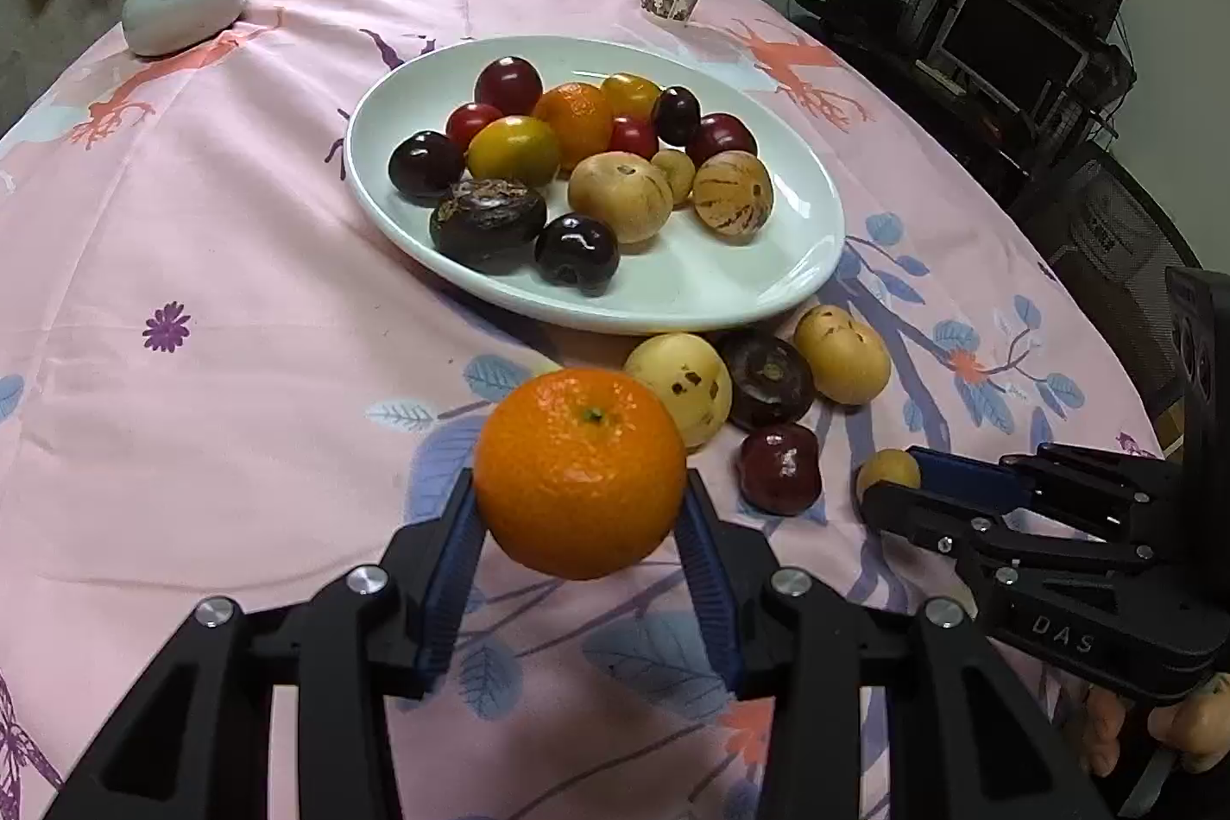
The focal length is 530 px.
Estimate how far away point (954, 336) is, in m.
0.25
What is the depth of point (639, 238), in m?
0.23
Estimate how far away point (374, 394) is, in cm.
17.8
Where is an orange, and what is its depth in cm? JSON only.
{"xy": [579, 469], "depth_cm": 10.3}
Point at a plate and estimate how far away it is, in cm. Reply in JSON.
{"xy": [690, 281], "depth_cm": 23.2}
